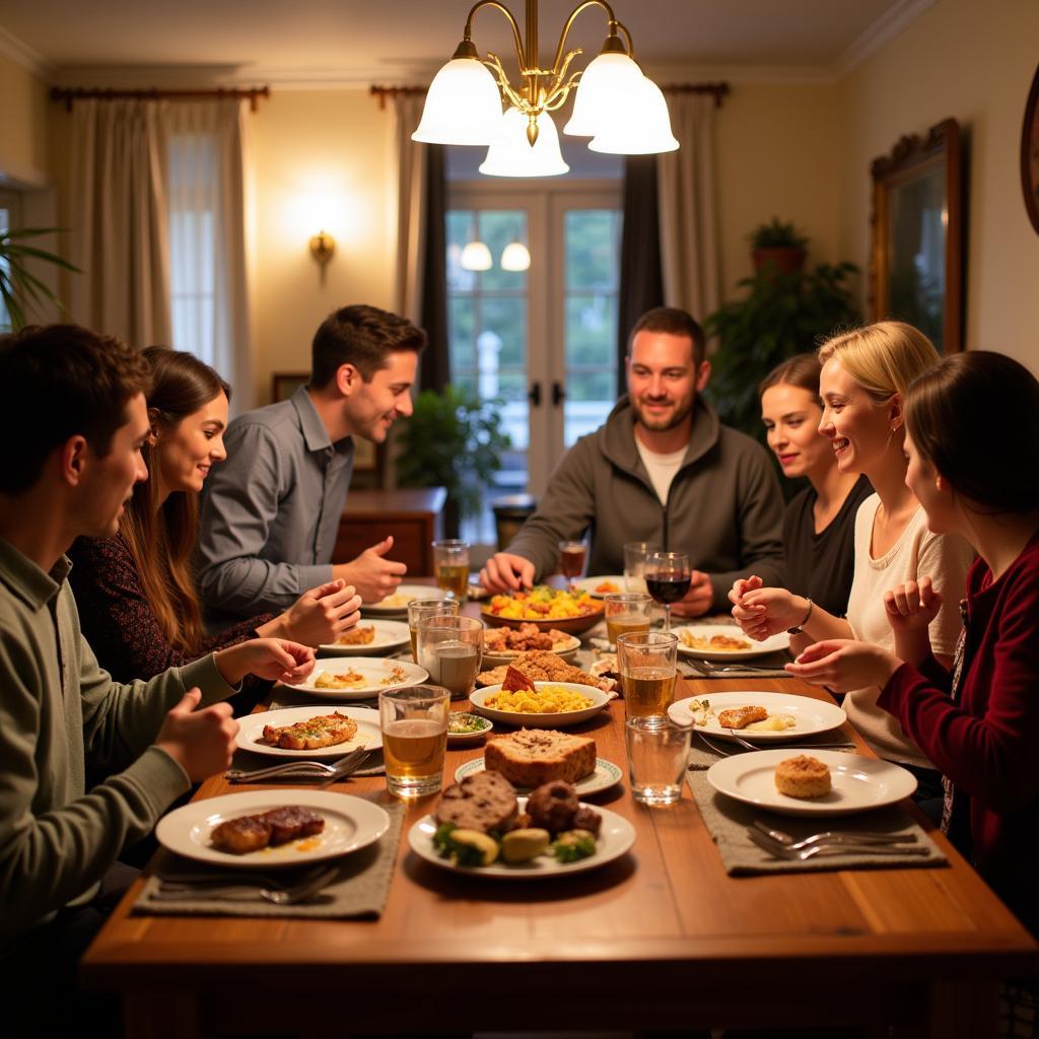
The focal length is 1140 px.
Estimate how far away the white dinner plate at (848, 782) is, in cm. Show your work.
Endpoints: (708, 782), (917, 782)
Physical span ≈ 27.1 cm
Apparent span = 917 − 708 = 209 px
Distance = focal length × physical span / apparent span = 1140 × 27.1 / 209 = 147.8 cm
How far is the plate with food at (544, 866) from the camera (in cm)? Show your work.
Endpoints: (409, 851), (636, 836)
Physical span ≈ 25.6 cm
Apparent span = √((636 − 409)² + (851 − 836)²) = 227 px
Distance = focal length × physical span / apparent span = 1140 × 25.6 / 227 = 128.6 cm
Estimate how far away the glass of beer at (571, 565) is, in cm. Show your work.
Endpoints: (571, 541), (571, 589)
Physical span ≈ 11.6 cm
Apparent span = 589 − 541 = 48 px
Distance = focal length × physical span / apparent span = 1140 × 11.6 / 48 = 275.5 cm
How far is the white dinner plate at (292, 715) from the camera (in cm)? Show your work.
Endpoints: (237, 732), (381, 732)
Physical span ≈ 21.8 cm
Apparent span = 381 − 237 = 144 px
Distance = focal length × physical span / apparent span = 1140 × 21.8 / 144 = 172.6 cm
